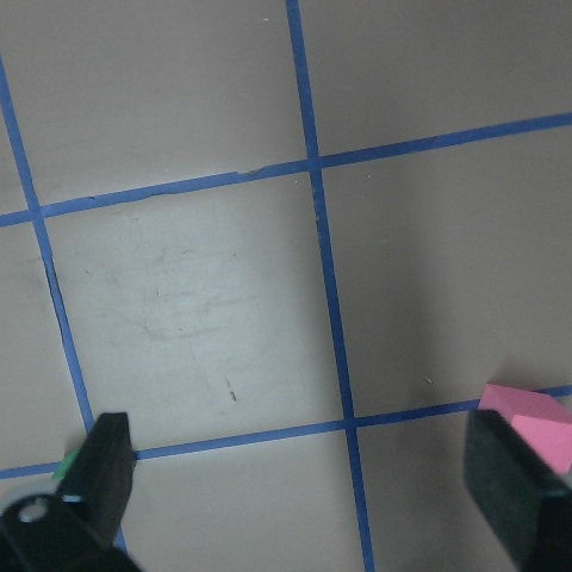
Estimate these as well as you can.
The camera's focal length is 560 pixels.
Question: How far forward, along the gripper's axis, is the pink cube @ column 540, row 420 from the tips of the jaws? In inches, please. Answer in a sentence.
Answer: The remaining forward travel before the fingers are even with the pink cube @ column 540, row 420 is 10.6 inches.

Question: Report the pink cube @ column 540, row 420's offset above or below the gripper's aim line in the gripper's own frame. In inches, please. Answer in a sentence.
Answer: In the tool frame, the vertical correction needed to align with the pink cube @ column 540, row 420 is 5.0 inches down.

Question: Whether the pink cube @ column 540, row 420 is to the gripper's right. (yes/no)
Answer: yes

